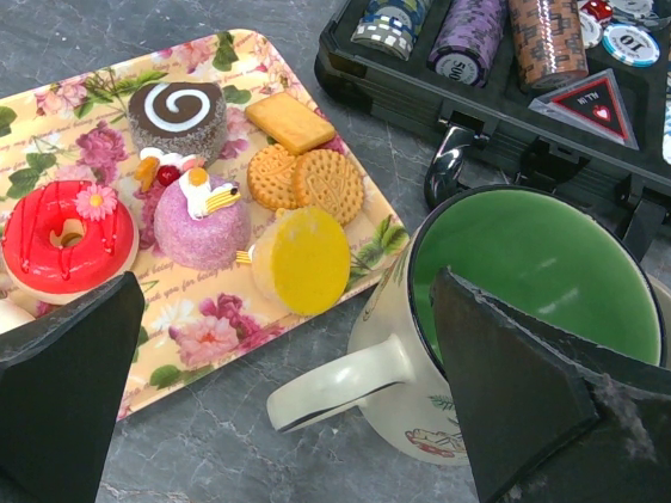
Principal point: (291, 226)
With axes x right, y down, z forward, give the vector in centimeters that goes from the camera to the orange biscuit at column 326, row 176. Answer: 2.1, -3.0, 30.8
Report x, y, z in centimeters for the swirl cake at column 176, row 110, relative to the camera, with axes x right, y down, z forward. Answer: -6.8, -6.8, 30.4
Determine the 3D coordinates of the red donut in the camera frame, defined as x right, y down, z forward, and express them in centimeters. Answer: -11.2, 1.1, 26.1
